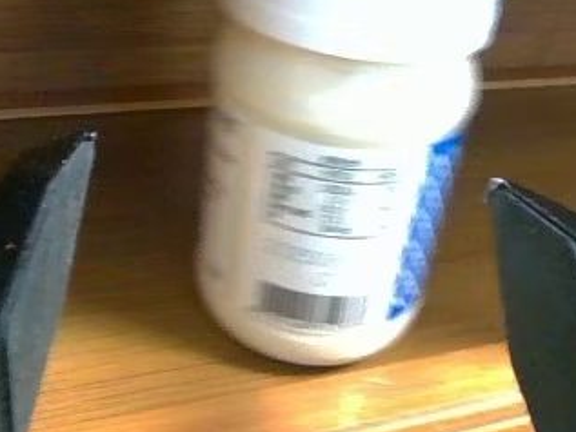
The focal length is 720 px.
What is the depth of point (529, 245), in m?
0.097
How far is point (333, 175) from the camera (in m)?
0.145
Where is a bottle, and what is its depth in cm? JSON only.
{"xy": [347, 138], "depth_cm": 14.1}
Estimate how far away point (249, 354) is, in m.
0.175
